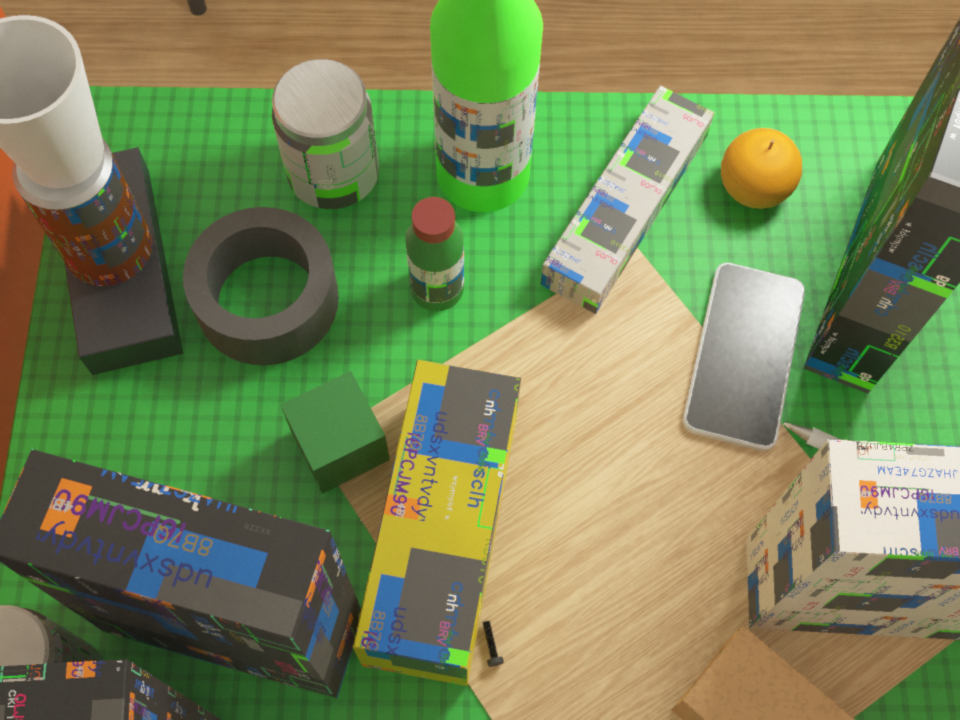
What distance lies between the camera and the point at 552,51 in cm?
198.0

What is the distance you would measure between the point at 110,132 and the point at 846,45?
1373 millimetres

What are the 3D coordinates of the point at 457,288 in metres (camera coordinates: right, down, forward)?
(-0.017, -0.054, 0.926)

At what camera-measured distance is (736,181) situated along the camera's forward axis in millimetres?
948

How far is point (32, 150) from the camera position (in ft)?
2.46

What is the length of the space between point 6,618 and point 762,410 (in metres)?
0.54

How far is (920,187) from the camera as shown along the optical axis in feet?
2.27

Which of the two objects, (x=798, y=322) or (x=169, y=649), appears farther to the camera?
(x=798, y=322)

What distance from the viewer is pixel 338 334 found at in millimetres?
938

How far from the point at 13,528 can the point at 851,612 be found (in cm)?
51.1

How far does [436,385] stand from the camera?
2.750ft

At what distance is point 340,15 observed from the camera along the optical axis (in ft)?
6.58

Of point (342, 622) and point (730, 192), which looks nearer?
point (342, 622)

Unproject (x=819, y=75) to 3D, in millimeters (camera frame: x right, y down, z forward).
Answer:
(547, -458, 1966)

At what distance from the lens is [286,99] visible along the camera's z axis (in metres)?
0.90

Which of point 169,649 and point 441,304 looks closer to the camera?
point 169,649

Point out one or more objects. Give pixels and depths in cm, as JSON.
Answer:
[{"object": "cube", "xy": [336, 431], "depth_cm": 84.7}, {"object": "bolt", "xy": [491, 646], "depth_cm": 83.7}]

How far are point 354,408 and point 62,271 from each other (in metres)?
0.28
